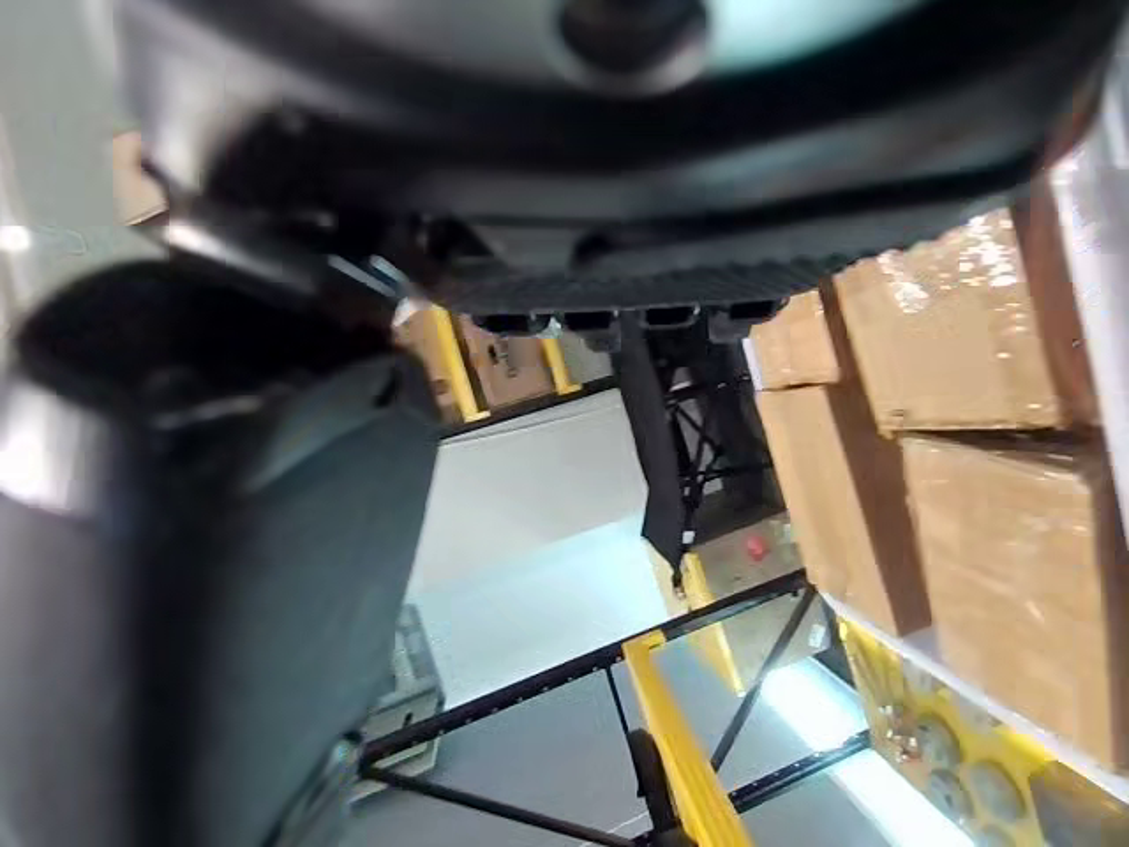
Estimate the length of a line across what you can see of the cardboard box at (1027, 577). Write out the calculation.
Physical size ≈ 20.6 cm
Opposite edges: (999, 437), (1060, 736)
Size in the image = sqrt((1060 - 999)^2 + (736 - 437)^2) = 305 px
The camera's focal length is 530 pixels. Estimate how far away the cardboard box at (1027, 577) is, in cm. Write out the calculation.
Distance from the camera = focal length * physical size / size in the image = 530 * 20.6 / 305 = 35.8 cm
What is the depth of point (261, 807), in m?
0.06
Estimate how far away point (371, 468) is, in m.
0.06
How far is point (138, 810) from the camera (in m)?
0.05
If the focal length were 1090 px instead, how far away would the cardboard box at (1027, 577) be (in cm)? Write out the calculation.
Distance from the camera = focal length * physical size / size in the image = 1090 * 20.6 / 305 = 73.6 cm
